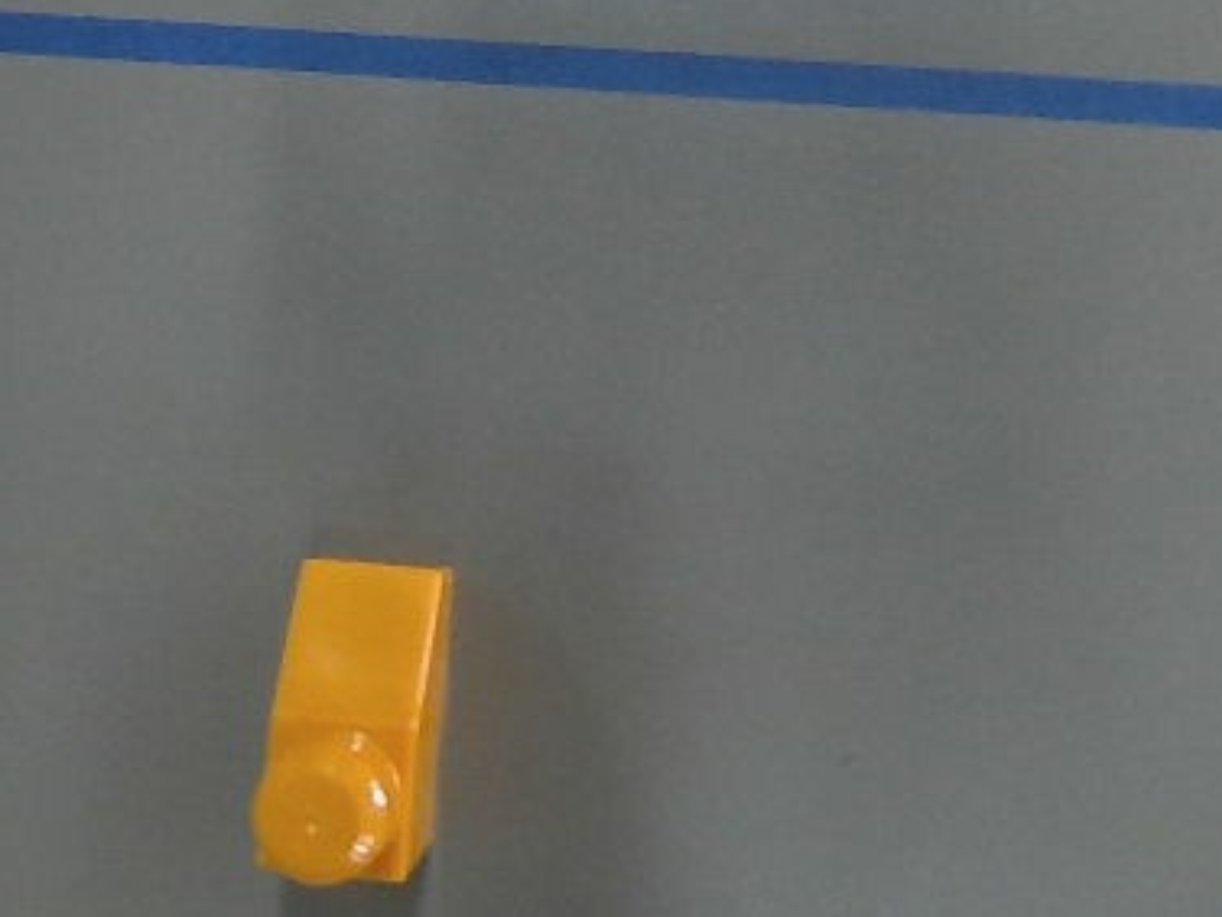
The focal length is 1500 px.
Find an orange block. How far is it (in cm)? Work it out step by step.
Position in the image: (349, 795)
Edge pixels: (337, 882), (364, 565)
Span in the image = sqrt((364 - 337)^2 + (882 - 565)^2) = 318 px
Actual span ≈ 6.8 cm
Depth = focal length * actual span / span in the image = 1500 * 6.8 / 318 = 32.1 cm
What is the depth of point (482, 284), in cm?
35.0
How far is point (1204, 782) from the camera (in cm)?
33.4
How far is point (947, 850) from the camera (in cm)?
33.7
